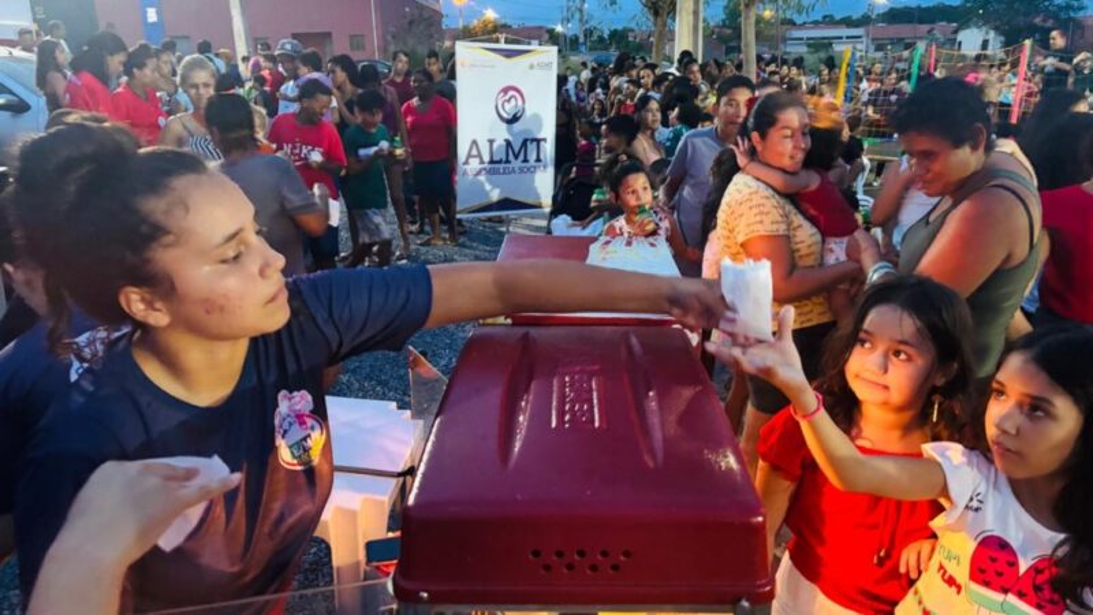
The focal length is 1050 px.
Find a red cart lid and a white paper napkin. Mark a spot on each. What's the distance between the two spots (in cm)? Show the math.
Red cart lid: at (581, 477), depth ≈ 134.1 cm
White paper napkin: at (196, 510), depth ≈ 135.6 cm
Difference in the image plane ≈ 49.8 cm
Depth difference = 135.6 - 134.1 = 1.5 cm
Straight-line distance = √(difference in the image plane² + depth difference²) = √(49.8² + 1.5²) = 49.8 cm
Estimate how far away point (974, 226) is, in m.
1.938
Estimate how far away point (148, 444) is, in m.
1.351
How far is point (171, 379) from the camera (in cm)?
138.7
